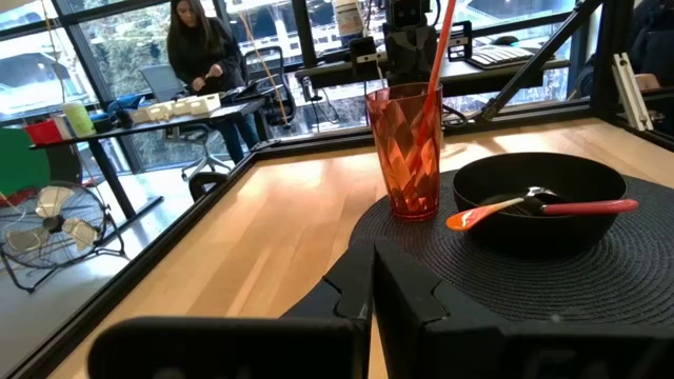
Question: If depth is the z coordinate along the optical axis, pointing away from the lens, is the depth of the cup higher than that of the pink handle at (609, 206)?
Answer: yes

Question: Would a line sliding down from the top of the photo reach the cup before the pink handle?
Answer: yes

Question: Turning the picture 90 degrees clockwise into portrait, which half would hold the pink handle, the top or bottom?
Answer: bottom

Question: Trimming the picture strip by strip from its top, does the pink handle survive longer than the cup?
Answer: yes

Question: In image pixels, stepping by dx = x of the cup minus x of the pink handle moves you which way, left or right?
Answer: left

